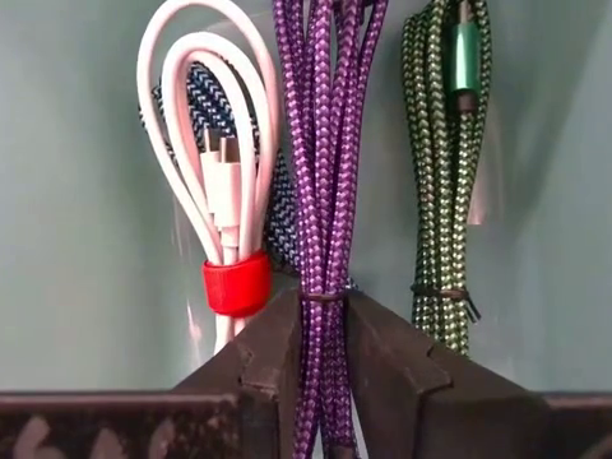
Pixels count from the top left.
Input: Work out how far the bin floor at (38,191) is from the camera's viewpoint.
Options: 21 centimetres | 11 centimetres | 6 centimetres
Output: 11 centimetres
Input: How far from the point at (115,374) is the bin floor at (38,191)?
Options: 6 centimetres | 4 centimetres | 3 centimetres
Output: 6 centimetres
Input: What depth does the camera see the point at (279,105) at?
Options: 55 centimetres | 12 centimetres | 25 centimetres | 119 centimetres
Output: 12 centimetres
Input: Who's farther from the camera here, the point at (607,23) or the point at (49,49)?
Options: the point at (49,49) | the point at (607,23)
Output: the point at (49,49)
Input: camera to the point at (115,374) distance pls
Options: 7 centimetres | 23 centimetres | 12 centimetres | 4 centimetres
Output: 12 centimetres
Input: depth of the point at (228,348)
Options: 4 centimetres | 7 centimetres
Output: 7 centimetres
Input: How much distance separates the camera from the point at (212,36)?
Options: 11 centimetres | 18 centimetres
Output: 11 centimetres
